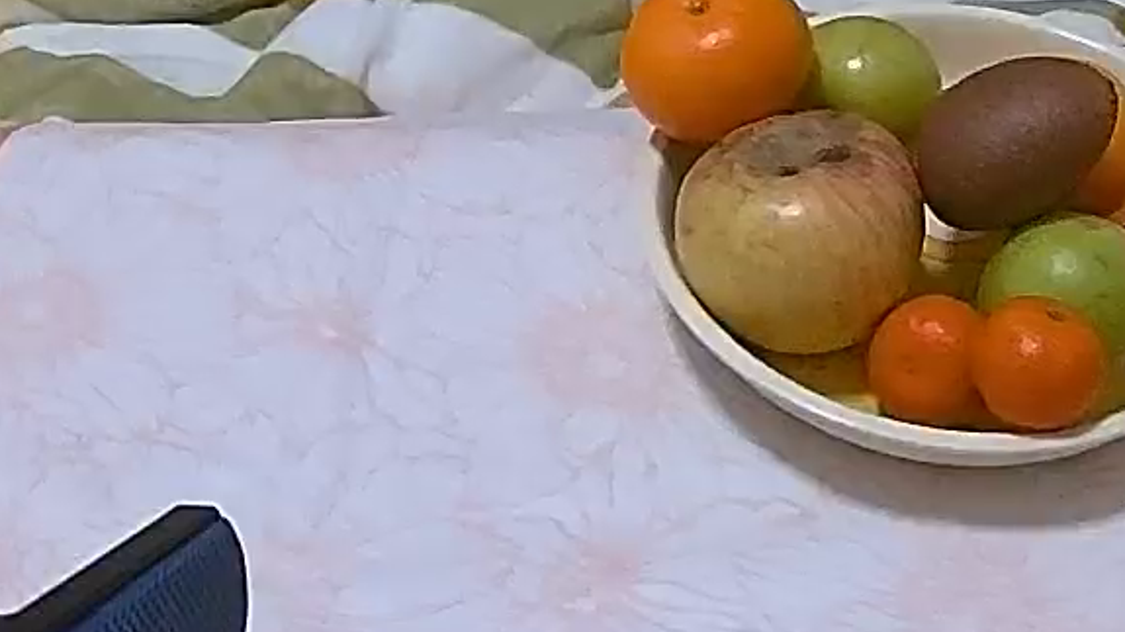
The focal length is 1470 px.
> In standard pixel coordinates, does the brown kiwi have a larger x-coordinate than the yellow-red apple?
yes
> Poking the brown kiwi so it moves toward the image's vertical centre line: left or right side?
right
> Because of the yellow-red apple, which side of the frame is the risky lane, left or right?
right
